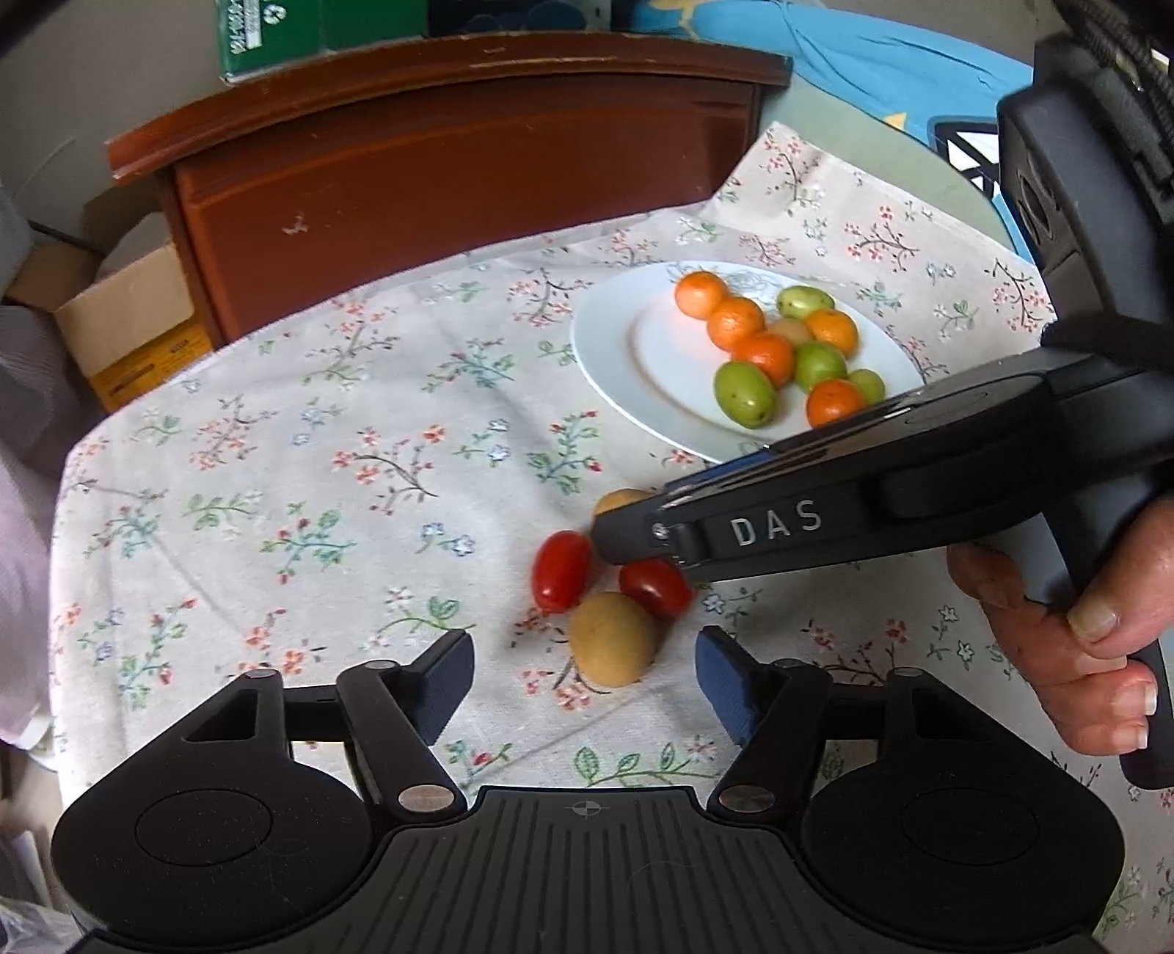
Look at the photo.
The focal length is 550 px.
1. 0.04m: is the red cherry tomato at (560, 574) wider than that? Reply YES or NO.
NO.
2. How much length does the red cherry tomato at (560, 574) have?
0.029m.
